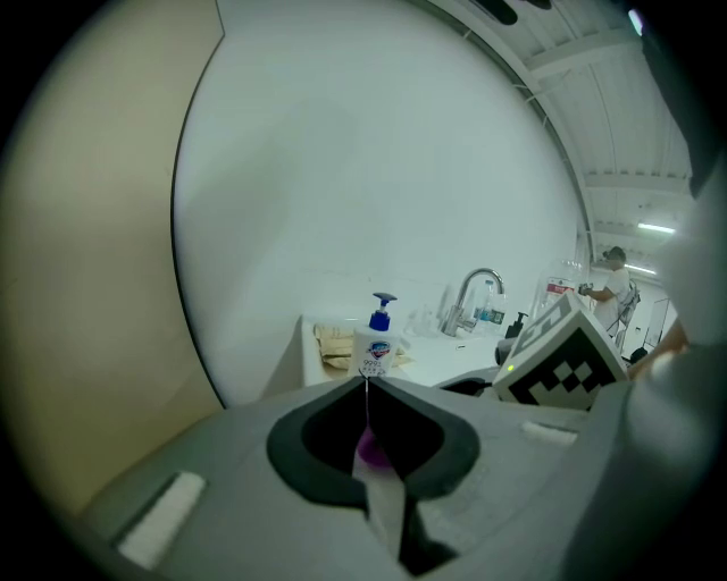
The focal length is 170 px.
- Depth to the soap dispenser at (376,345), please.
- 25.0 cm
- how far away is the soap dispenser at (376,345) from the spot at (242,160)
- 52.5 cm
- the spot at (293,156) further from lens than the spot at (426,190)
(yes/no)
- no
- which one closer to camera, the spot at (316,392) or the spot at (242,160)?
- the spot at (316,392)
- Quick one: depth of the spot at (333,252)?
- 44.5 cm
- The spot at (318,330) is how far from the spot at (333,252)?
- 20.8 cm
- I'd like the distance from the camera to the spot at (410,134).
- 43.7 cm
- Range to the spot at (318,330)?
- 42.2 cm
